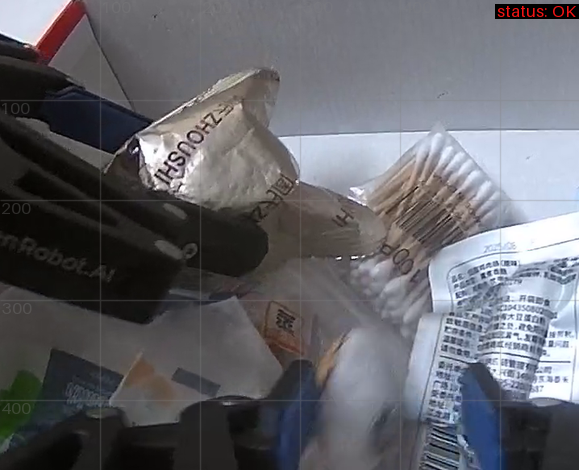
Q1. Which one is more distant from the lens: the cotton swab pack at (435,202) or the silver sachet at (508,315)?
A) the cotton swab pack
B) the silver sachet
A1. A) the cotton swab pack

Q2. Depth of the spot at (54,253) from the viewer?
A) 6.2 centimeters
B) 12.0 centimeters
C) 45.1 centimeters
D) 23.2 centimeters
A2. B) 12.0 centimeters

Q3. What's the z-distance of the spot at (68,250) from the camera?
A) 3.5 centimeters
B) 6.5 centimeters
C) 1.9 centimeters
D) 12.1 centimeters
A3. D) 12.1 centimeters

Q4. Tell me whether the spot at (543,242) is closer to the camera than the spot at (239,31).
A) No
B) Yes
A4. B) Yes

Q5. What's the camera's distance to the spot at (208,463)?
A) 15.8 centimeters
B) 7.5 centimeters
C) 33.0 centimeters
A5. B) 7.5 centimeters

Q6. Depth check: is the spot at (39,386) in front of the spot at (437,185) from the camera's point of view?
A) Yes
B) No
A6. A) Yes

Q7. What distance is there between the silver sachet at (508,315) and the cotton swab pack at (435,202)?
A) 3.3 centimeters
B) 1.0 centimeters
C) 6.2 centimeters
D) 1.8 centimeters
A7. C) 6.2 centimeters

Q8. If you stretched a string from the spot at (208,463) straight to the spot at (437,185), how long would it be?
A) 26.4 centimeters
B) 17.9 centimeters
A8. B) 17.9 centimeters

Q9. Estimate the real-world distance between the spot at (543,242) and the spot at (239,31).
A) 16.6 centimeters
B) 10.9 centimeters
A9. A) 16.6 centimeters

